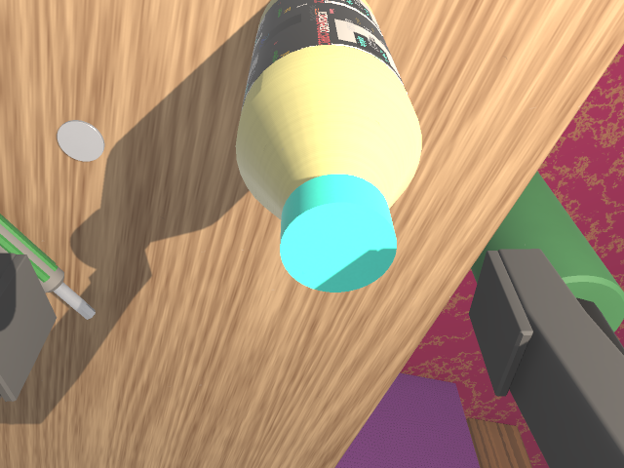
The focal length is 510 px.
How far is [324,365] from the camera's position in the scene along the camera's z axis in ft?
1.379

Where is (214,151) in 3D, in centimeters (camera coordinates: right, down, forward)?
(-5.6, -4.8, 29.6)

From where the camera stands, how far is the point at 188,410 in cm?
45.6

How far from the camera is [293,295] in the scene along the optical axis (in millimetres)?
370

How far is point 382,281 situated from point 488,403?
5.379ft

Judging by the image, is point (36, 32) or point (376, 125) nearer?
point (376, 125)

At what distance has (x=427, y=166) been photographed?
0.306 meters

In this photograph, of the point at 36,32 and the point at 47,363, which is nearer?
the point at 36,32

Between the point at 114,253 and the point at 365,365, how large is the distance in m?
0.215

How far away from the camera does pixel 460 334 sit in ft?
5.139

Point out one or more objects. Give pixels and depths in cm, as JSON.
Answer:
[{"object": "coin", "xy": [80, 140], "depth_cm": 28.8}, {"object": "screwdriver", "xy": [42, 266], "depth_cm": 32.9}, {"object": "bottle", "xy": [328, 139], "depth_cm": 14.1}]

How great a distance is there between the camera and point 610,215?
4.256 feet

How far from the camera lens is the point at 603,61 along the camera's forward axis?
0.883ft

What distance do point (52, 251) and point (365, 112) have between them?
0.273 metres

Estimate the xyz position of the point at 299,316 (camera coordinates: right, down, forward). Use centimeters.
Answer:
(-0.9, 6.2, 38.4)

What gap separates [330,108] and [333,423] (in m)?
0.392

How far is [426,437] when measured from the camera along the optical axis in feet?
4.948
